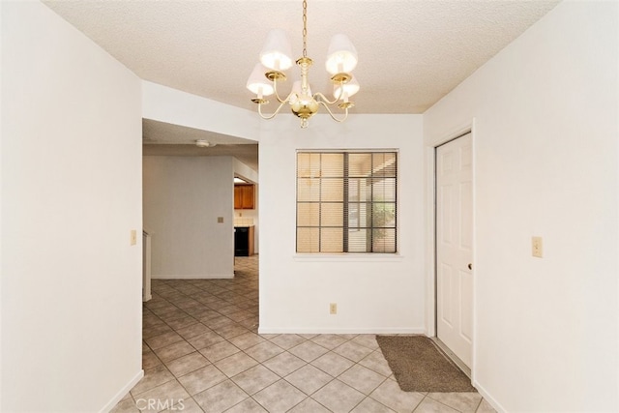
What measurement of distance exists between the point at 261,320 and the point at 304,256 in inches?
33.9

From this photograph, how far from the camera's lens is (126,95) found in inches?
82.7

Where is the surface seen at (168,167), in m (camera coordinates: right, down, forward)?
(-2.80, -0.77, 5.47)

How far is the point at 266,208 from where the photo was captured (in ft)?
10.2

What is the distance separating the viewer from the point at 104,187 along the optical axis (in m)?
1.88

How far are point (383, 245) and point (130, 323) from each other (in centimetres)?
259

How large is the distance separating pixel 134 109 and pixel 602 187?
2960mm

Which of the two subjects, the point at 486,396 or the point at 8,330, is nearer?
the point at 8,330

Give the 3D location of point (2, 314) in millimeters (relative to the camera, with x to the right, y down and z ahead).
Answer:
(-1405, 496, 1258)

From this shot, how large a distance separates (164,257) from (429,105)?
5.26 metres

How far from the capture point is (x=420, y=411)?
6.21 feet

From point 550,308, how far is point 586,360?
26 cm

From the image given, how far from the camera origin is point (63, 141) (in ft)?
5.16

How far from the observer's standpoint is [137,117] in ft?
7.34

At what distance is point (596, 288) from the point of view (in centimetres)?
126

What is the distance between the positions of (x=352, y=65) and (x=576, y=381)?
1.86 metres

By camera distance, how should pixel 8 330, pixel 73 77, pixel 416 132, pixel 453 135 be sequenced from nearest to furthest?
1. pixel 8 330
2. pixel 73 77
3. pixel 453 135
4. pixel 416 132

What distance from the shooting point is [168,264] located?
5422 mm

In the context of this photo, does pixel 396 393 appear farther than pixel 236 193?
No

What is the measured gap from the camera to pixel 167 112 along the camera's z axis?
8.05ft

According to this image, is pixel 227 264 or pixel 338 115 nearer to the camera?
pixel 338 115

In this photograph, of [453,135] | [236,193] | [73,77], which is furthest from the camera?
[236,193]

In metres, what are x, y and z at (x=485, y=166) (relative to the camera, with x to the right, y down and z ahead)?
(1.30, -0.29, 2.03)
